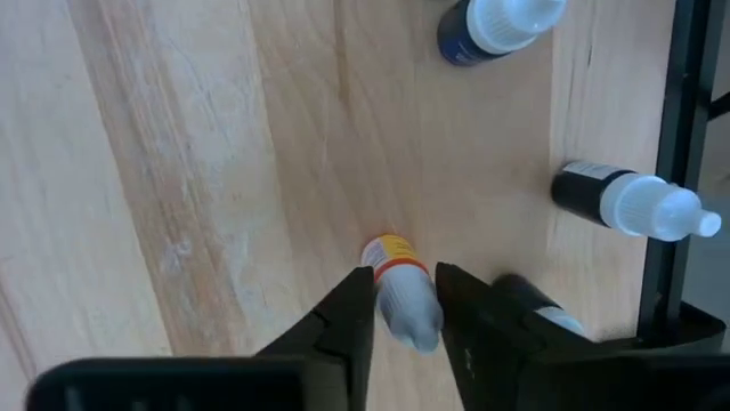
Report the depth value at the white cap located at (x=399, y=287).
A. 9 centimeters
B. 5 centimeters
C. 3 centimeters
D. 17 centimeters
A.
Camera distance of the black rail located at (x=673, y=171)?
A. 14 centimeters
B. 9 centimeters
A.
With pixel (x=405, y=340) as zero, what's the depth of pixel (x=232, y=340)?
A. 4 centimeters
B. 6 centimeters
A.
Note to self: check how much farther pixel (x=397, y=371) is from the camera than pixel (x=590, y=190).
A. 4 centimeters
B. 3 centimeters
B.
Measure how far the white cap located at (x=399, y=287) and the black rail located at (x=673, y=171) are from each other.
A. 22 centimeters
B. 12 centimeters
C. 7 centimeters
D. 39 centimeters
B.
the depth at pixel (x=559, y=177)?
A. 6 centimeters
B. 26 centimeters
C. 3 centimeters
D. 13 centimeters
D.
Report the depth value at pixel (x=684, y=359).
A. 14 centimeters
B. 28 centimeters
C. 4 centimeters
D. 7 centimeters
C.
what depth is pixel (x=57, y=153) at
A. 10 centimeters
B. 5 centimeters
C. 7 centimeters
A.
